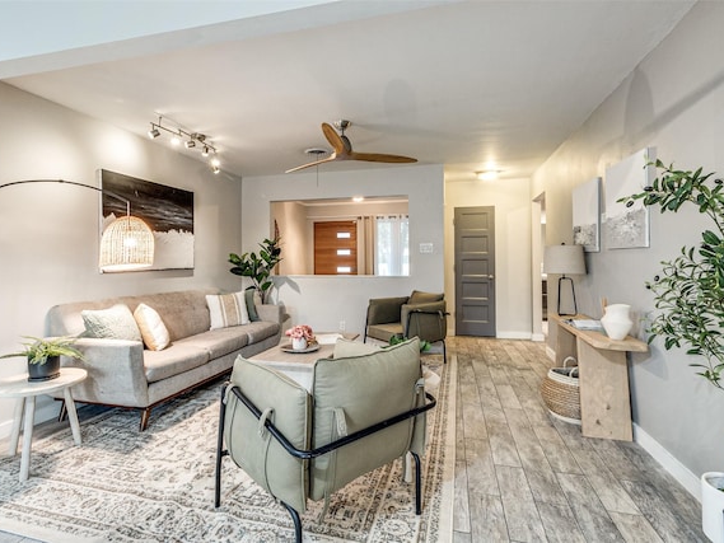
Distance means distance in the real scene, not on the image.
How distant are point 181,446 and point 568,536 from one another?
2.27 meters

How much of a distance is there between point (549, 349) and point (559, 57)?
3569 mm

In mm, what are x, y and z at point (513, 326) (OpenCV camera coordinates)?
(2379, 863, 6109)

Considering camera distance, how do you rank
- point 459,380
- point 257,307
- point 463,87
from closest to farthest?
point 463,87
point 459,380
point 257,307

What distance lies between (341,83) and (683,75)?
2008mm

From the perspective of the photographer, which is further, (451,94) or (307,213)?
(307,213)

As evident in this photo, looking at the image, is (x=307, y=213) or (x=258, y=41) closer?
(x=258, y=41)

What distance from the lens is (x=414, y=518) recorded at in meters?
1.83

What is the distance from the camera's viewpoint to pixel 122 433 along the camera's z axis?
271 centimetres

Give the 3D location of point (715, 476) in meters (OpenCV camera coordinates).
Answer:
(1.48, 0.86, 1.66)

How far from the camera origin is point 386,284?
544 cm

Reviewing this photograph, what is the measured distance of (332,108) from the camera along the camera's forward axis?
125 inches

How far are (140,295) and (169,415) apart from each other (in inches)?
55.5

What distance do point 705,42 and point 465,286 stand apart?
14.8 ft

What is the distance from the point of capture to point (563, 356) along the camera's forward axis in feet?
12.2

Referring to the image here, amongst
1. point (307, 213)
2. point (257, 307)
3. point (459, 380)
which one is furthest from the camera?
point (307, 213)

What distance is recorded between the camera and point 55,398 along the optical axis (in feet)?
9.42

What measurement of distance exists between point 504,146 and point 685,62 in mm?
2291

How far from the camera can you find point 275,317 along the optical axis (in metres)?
4.95

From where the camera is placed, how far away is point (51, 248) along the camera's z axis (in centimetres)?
296

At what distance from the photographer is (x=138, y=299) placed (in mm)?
3631

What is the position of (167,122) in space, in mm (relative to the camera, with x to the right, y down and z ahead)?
(-1815, -1385, 3465)

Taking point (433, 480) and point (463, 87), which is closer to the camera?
point (433, 480)
